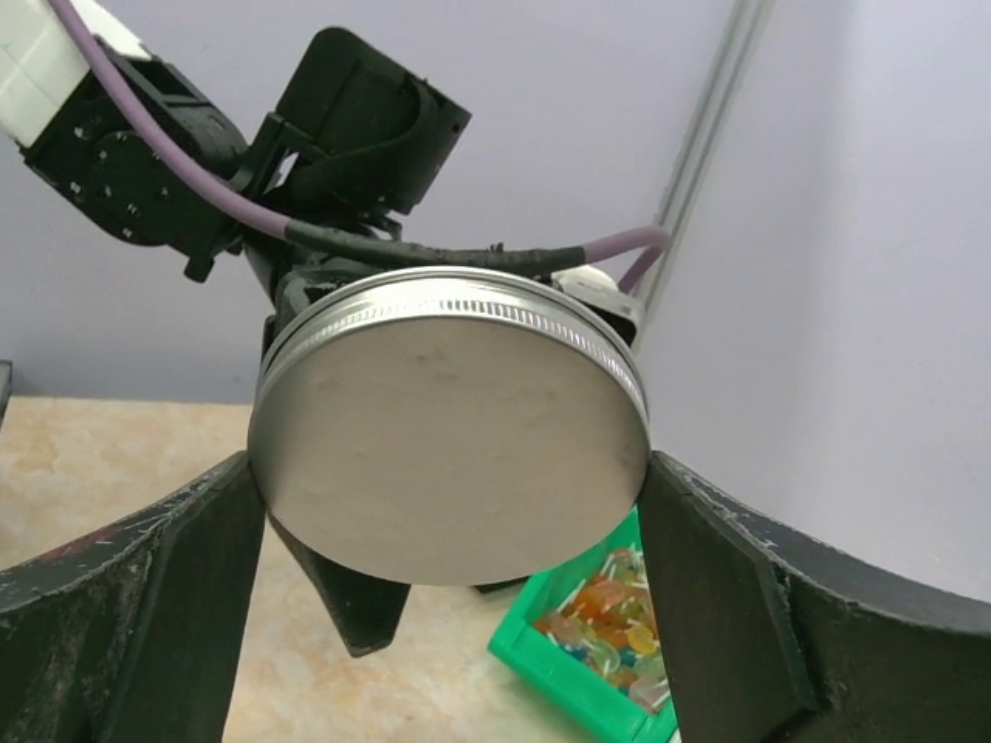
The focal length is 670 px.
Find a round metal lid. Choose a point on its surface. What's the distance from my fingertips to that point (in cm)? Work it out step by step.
Where the fingertips would meet: pixel (456, 468), depth ~ 14.9 cm
Round metal lid: pixel (448, 421), depth ~ 12.6 cm
Ahead = object depth - fingertip depth = 12.6 - 14.9 = -2.3 cm
Right of the fingertips ~ -0.1 cm
Down from the fingertips ~ -1.2 cm
Total distance = sqrt(ahead**2 + right**2 + down**2) = sqrt((-2.3)**2 + (-0.1)**2 + (-1.2)**2) = 2.6 cm
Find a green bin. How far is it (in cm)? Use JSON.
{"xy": [516, 638], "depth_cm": 43.4}
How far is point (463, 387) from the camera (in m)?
0.12
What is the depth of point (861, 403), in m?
0.66
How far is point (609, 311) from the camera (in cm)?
28.1
